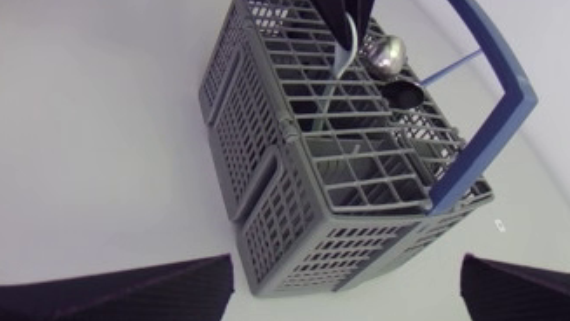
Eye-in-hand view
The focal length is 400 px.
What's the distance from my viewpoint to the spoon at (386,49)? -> 28.0 cm.
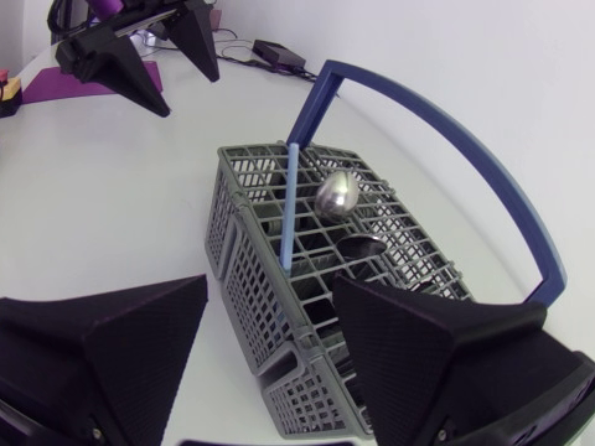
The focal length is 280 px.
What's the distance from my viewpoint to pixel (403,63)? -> 63.4 cm.
